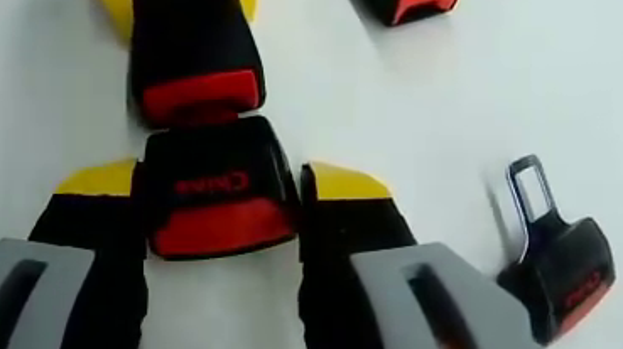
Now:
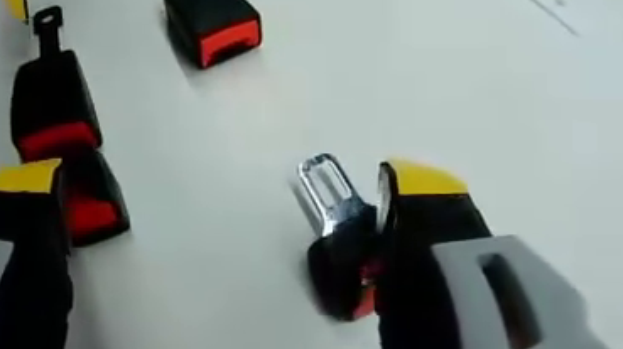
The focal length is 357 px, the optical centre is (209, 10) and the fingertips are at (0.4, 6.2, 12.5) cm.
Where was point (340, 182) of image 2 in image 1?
[542, 194]
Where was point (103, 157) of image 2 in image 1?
[268, 124]
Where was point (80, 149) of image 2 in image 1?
[237, 112]
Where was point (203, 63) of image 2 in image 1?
[394, 19]
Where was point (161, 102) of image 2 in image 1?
[339, 59]
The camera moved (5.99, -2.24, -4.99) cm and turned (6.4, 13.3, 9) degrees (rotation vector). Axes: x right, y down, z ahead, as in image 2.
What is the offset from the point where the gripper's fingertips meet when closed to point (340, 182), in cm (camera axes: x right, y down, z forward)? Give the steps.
Same point in image 1: (542, 194)
Lens distortion: too large to triangulate
Depth by eye ≈ 15.9 cm
Right of the camera ≈ 6.7 cm
Down from the camera ≈ 8.9 cm
Offset = (right, down, depth) - fingertips = (6.7, 8.9, 15.9) - (0.4, 6.2, 12.5) = (6.3, 2.7, 3.4) cm
Between the fingers? no
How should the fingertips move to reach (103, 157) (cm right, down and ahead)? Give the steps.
Same point in image 1: (268, 124)
Lens distortion: too large to triangulate
Depth by eye ≈ 17.5 cm
Right of the camera ≈ -5.7 cm
Down from the camera ≈ 8.0 cm
Offset = (right, down, depth) - fingertips = (-5.7, 8.0, 17.5) - (0.4, 6.2, 12.5) = (-6.1, 1.8, 5.0) cm
Between the fingers? no
